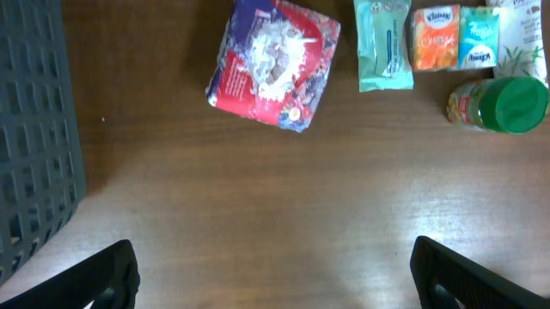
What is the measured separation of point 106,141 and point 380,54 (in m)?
0.365

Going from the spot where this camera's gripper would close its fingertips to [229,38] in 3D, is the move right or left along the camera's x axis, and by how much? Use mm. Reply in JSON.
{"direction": "left", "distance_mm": 49}

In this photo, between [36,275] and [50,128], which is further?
[36,275]

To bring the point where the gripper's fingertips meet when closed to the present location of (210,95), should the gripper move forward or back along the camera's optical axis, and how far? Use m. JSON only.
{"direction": "forward", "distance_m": 0.218}

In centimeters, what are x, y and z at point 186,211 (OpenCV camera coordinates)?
(-12.6, 7.9, 38.9)

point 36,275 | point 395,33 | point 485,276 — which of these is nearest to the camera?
point 485,276

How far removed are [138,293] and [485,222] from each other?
544 millimetres

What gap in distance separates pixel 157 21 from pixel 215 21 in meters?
0.070

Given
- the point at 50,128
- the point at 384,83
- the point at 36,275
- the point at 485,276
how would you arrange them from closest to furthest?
1. the point at 485,276
2. the point at 50,128
3. the point at 384,83
4. the point at 36,275

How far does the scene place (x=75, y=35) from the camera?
1.102 feet

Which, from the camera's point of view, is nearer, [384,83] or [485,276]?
[485,276]

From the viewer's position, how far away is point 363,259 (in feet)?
1.409

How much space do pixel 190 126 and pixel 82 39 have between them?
164 millimetres

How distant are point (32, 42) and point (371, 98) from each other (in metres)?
0.388

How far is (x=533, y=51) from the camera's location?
0.341 meters

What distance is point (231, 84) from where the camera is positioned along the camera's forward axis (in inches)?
12.10

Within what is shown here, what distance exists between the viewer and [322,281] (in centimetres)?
43.0

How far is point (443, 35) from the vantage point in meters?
0.351

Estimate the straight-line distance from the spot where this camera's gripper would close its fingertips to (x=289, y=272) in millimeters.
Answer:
357

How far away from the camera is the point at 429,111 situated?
396 millimetres

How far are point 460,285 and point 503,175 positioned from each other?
46.6 centimetres

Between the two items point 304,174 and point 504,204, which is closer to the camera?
point 304,174

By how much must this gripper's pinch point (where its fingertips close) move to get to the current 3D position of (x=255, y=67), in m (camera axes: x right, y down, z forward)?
(-0.021, -0.129, 0.207)

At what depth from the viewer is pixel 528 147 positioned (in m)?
0.421

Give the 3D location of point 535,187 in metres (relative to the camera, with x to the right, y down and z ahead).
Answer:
(0.410, 0.051, 0.436)

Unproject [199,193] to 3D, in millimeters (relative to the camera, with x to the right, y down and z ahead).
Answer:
(-106, 53, 386)

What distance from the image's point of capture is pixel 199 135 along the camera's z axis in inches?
14.63
